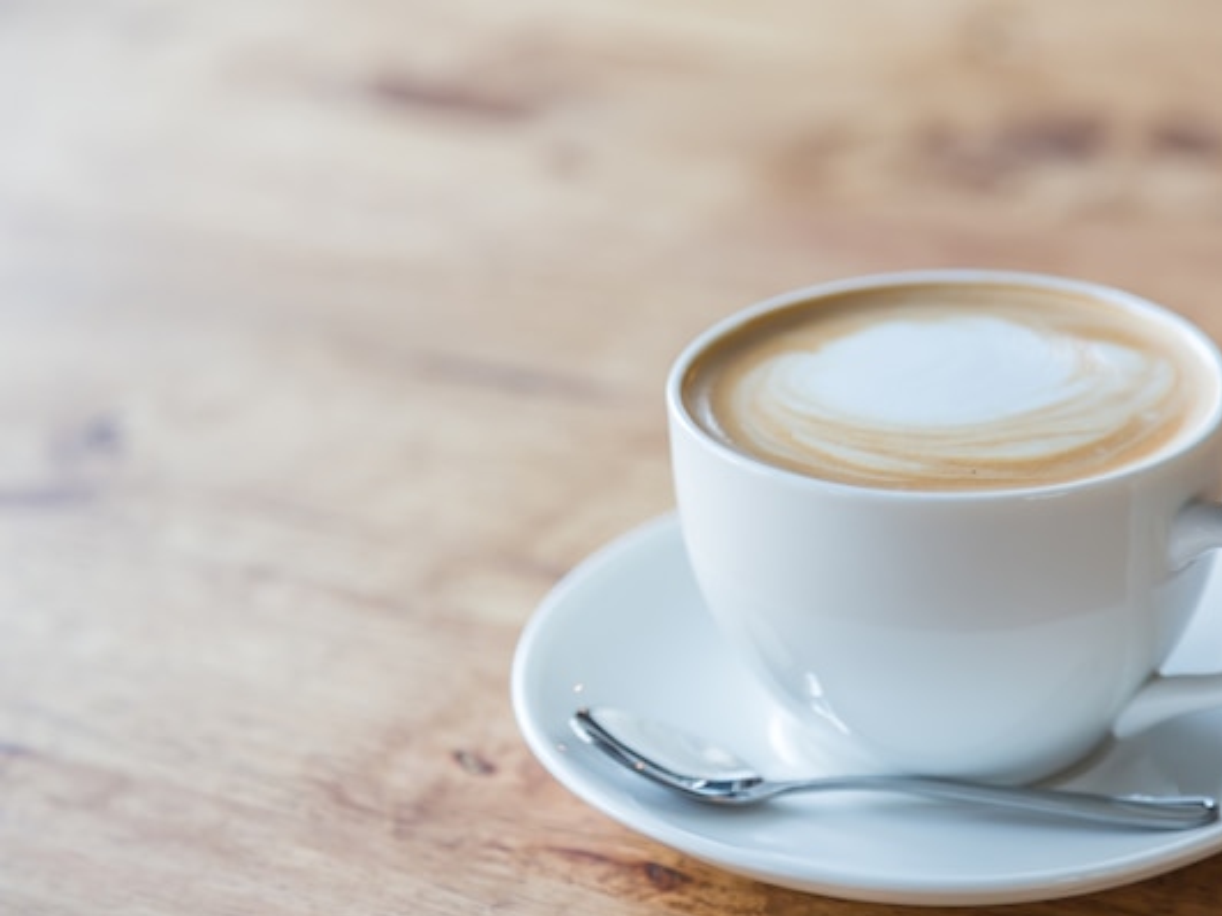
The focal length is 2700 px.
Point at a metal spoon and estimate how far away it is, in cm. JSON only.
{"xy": [751, 785], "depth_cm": 45.3}
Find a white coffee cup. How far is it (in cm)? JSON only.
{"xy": [976, 562], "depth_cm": 43.4}
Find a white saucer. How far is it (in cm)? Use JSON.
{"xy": [919, 841], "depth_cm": 44.1}
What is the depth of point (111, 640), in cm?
54.4
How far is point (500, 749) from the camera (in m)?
0.499
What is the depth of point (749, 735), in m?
0.480
